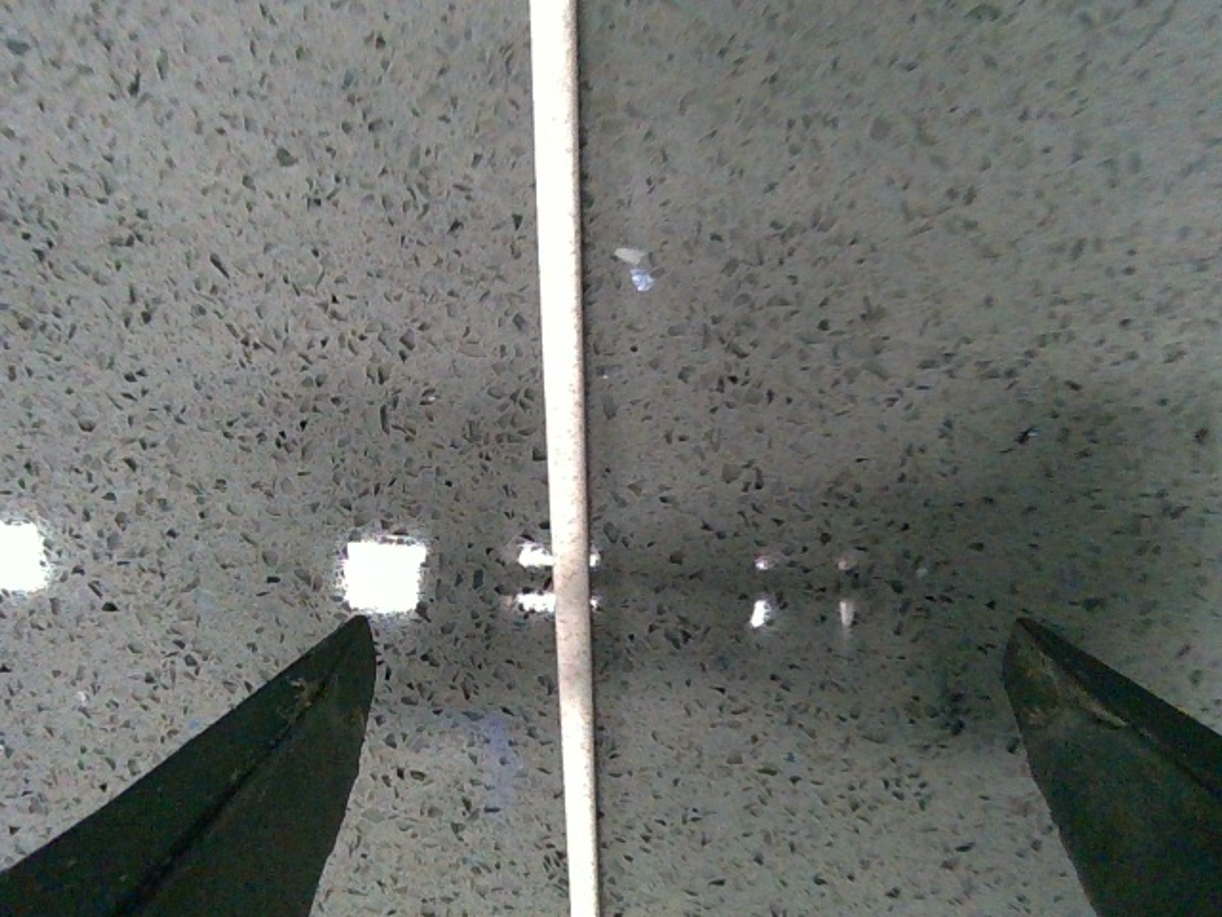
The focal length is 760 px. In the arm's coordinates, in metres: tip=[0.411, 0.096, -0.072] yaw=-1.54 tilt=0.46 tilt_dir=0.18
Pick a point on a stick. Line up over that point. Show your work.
Stick: at (564, 459)
Going straight down, the gripper lands at: (670, 592)
Gap right in the image ≈ -0.017 m
Gap up in the image ≈ 0.023 m
Image right, in the arm's axes = (cos(yaw), sin(yaw)) = (cos(-1.54), sin(-1.54)) = (0.031, -1.000)
Image up, in the arm's axes = (-sin(yaw), cos(yaw)) = (1.000, 0.031)
Move = gap right × image right + gap up × image up = -0.017 × (0.031, -1.000) + 0.023 × (1.000, 0.031) = (0.022, 0.018) m
New position = tip + move = (0.411, 0.096) + (0.022, 0.018) = (0.433, 0.114) m
Distance to move = √(0.022² + 0.018²) = 0.028 m
Lined up before moving (within 0.02 m)? 0.028 ≥ 0.02, so no
